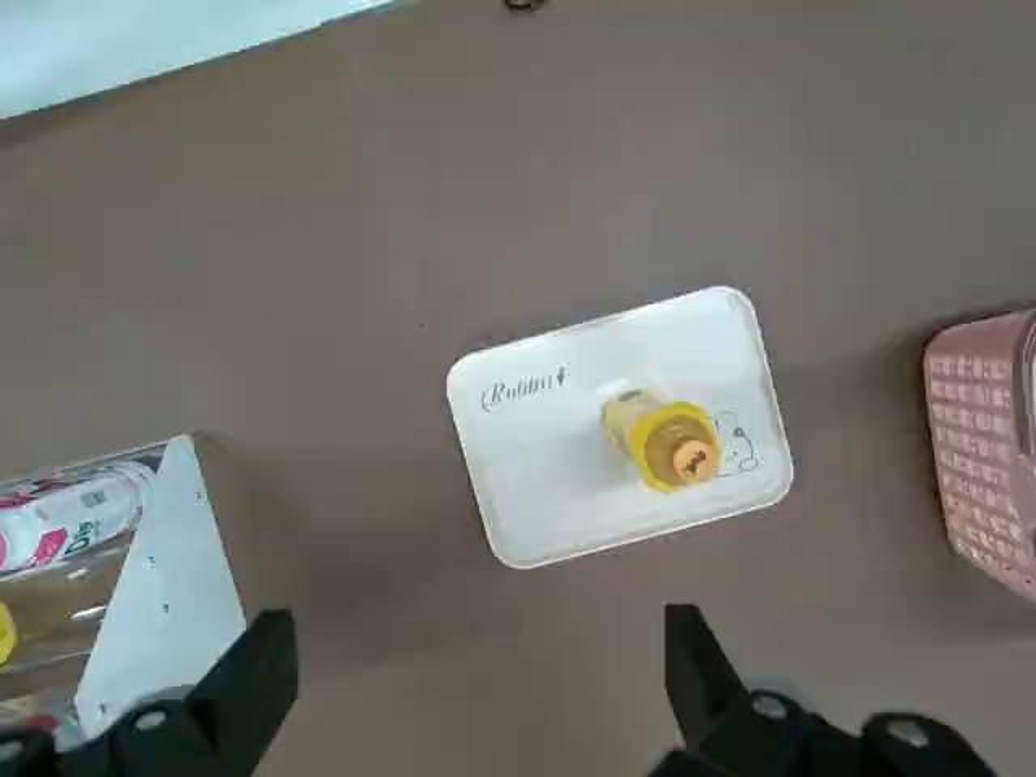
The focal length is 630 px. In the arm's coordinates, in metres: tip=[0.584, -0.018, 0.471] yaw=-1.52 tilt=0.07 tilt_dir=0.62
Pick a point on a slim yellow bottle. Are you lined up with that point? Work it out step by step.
Slim yellow bottle: at (670, 441)
Where the gripper would land: (532, 421)
Offset right in the image ≈ 0.099 m
Offset up in the image ≈ 0.005 m (measured parallel to the ground, though from here the point appears below the landing spot)
Image right, in the arm's axes = (cos(yaw), sin(yaw)) = (cos(-1.52), sin(-1.52)) = (0.051, -0.999)
Image up, in the arm's axes = (-sin(yaw), cos(yaw)) = (0.999, 0.051)
Move = offset right × image right + offset up × image up = 0.099 × (0.051, -0.999) + 0.005 × (0.999, 0.051) = (0.010, -0.099) m
Goal = tip + move = (0.584, -0.018) + (0.010, -0.099) = (0.594, -0.117) m
Distance to move = √(0.010² + (-0.099)²) = 0.100 m
Lined up (within 0.02 m)? 0.100 ≥ 0.02, so no
